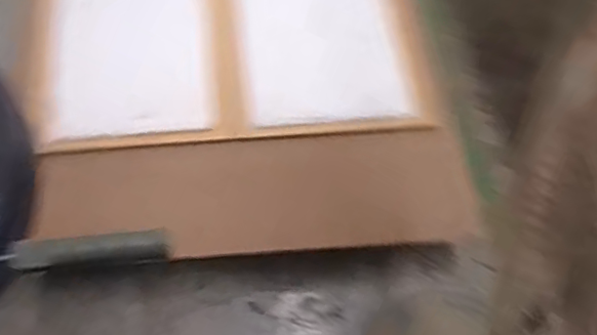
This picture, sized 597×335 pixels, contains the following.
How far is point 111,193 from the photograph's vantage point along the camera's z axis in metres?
1.525

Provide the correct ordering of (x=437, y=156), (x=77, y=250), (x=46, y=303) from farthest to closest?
(x=437, y=156), (x=46, y=303), (x=77, y=250)

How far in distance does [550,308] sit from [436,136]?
1.632 feet

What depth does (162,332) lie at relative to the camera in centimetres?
151.1

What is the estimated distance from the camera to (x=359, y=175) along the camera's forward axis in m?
1.628

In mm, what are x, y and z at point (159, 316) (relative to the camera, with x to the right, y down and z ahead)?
(-360, 386, 1525)

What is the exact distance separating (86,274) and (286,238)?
53.5cm

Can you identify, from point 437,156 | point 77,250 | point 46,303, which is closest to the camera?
point 77,250

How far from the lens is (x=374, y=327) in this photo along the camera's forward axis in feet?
5.130

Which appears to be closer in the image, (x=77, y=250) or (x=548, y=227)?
(x=77, y=250)

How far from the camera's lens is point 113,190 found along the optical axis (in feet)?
5.010

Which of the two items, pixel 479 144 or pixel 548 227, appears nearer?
pixel 548 227

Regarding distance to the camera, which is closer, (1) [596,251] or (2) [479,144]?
(1) [596,251]

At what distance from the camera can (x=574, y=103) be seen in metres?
1.564

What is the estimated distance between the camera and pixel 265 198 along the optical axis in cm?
163.3

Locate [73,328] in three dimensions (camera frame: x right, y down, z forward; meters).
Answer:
(-0.568, 0.407, 1.462)

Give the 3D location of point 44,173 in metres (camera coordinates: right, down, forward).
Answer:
(-0.633, 0.015, 1.446)

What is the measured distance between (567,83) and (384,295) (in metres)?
0.701

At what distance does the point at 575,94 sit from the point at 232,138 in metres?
0.863

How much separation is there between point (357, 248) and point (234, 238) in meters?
0.327

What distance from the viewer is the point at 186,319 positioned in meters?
1.532

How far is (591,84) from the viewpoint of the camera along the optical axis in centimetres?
155.6

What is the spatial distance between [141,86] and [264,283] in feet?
5.070
